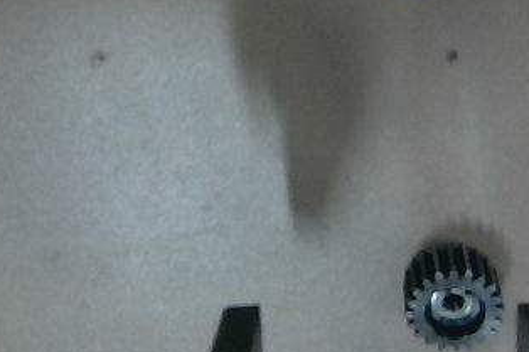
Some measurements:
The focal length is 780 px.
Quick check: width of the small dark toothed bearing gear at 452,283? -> 21mm
